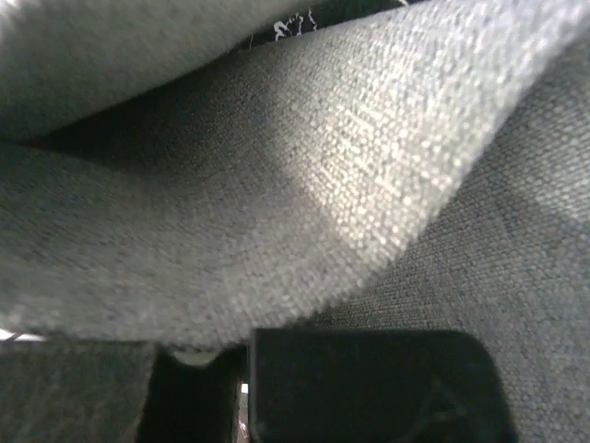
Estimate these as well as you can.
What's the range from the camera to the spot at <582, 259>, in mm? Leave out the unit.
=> 65
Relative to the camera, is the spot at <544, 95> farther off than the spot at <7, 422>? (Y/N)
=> Y
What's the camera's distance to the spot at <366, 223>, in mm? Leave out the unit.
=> 71
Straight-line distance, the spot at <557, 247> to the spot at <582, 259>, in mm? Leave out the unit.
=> 4
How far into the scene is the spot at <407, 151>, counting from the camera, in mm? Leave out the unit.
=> 69
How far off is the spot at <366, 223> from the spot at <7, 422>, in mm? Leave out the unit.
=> 57
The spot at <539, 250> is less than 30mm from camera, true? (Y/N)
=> N
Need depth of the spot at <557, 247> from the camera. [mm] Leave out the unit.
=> 67
